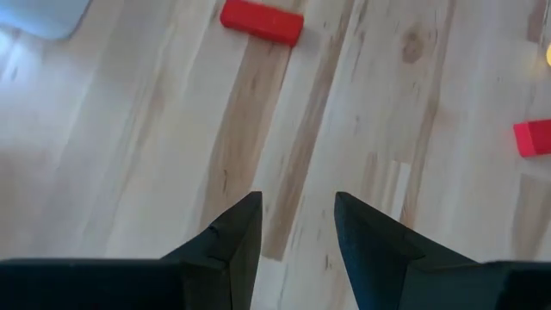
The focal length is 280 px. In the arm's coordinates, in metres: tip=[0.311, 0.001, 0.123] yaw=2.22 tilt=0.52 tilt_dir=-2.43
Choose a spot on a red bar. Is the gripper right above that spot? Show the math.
Red bar: at (532, 132)
Spot straight below the gripper: (295, 206)
Gap right in the image: about 0.200 m
Gap up in the image: about 0.062 m
Image right, in the arm's axes = (cos(yaw), sin(yaw)) = (cos(2.22), sin(2.22)) = (-0.605, 0.797)
Image up, in the arm's axes = (-sin(yaw), cos(yaw)) = (-0.797, -0.605)
Move = gap right * image right + gap up * image up = 0.200 * (-0.605, 0.797) + 0.062 * (-0.797, -0.605) = (-0.170, 0.122) m
Target = tip + move = (0.311, 0.001) + (-0.170, 0.122) = (0.141, 0.123) m
Length of the move = sqrt((-0.170)^2 + 0.122^2) = 0.209 m
Lined up (within 0.02 m)? 0.209 >= 0.02, so no
